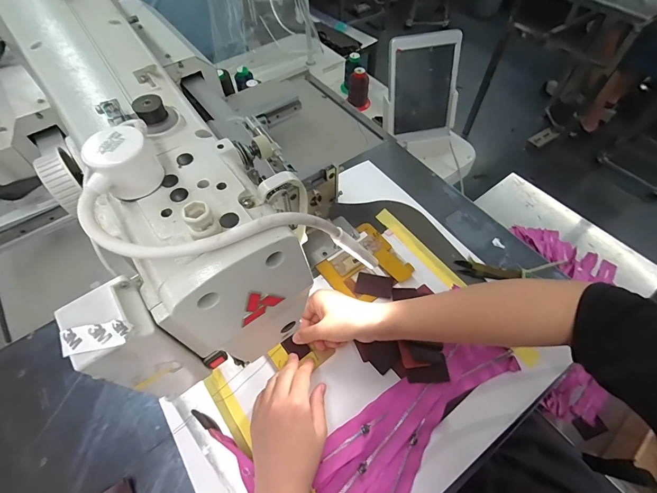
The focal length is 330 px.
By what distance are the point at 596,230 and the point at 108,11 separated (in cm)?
106.9

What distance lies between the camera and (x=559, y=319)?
0.31 m

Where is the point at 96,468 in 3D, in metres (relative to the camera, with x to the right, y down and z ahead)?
(-0.258, 0.246, 0.370)

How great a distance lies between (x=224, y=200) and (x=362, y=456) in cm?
31.1

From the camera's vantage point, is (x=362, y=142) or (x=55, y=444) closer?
(x=55, y=444)

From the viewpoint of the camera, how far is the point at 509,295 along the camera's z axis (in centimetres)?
32.8

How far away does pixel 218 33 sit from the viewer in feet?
2.90

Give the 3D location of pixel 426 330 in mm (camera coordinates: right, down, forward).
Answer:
(105, 90, 356)

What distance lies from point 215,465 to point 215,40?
3.170 feet

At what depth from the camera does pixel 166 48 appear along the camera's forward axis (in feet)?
2.21

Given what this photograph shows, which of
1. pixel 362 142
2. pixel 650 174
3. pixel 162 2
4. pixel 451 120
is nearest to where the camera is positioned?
pixel 362 142

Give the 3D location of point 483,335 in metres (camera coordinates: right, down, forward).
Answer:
(0.159, 0.091, 0.342)

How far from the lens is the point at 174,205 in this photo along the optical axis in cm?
23.0

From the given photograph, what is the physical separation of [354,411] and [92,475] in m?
0.30

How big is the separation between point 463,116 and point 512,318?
1997mm

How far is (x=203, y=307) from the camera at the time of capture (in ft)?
0.70

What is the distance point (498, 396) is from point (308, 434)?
23.6cm

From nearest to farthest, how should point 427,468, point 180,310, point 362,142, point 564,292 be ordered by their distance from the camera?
point 180,310, point 564,292, point 427,468, point 362,142

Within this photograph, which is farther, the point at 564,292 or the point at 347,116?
the point at 347,116

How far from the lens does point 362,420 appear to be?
0.37 meters

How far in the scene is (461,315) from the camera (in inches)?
13.42

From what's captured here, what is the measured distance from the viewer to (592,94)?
68.51 inches

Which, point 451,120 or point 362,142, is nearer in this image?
point 362,142
